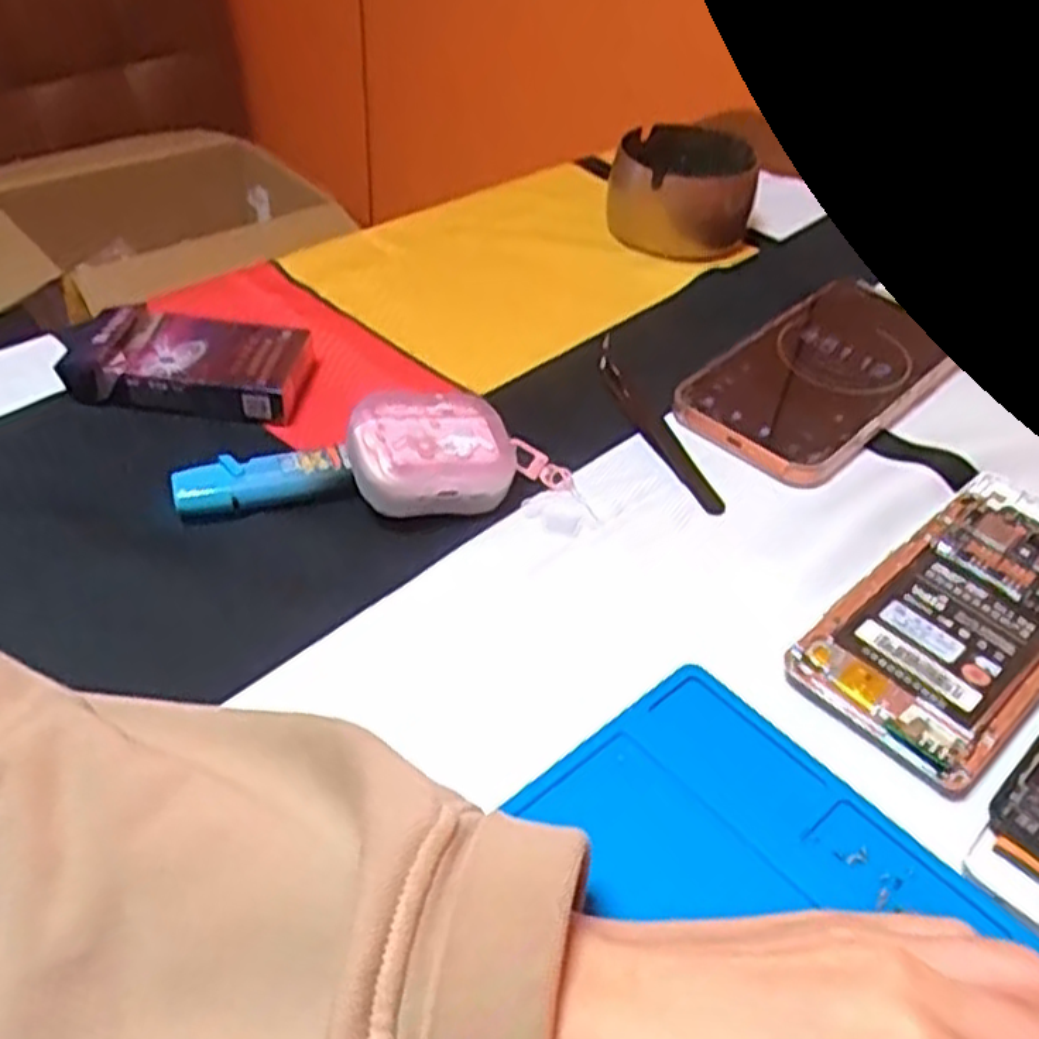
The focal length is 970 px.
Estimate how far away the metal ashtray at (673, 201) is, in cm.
58.0
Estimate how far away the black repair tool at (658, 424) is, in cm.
44.9
